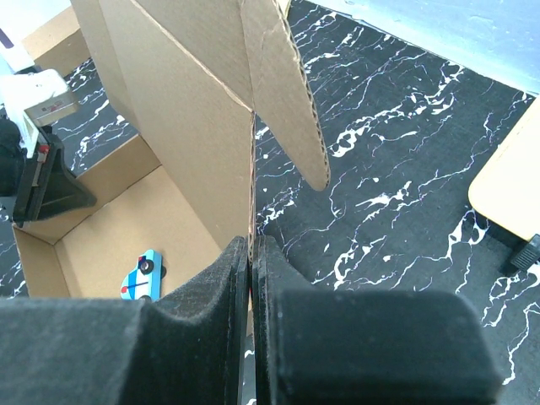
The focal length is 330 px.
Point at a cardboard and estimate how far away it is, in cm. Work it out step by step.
Pixel: (56, 45)
Endpoints: (45, 24), (76, 67)
Size in pixels = sqrt((76 - 45)^2 + (67 - 24)^2) = 53 px
Physical size ≈ 10.0 cm
Distance = focal length * physical size / size in pixels = 330 * 10.0 / 53 = 62.3 cm
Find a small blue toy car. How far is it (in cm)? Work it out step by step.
Pixel: (141, 284)
Endpoints: (129, 272), (161, 280)
Size in pixels = sqrt((161 - 129)^2 + (280 - 272)^2) = 33 px
Physical size ≈ 3.4 cm
Distance = focal length * physical size / size in pixels = 330 * 3.4 / 33 = 34.0 cm
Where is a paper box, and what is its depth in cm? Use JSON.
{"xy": [188, 69], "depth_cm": 16.9}
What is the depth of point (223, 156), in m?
0.188
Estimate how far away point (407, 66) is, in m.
0.432
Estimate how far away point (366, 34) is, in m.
0.478
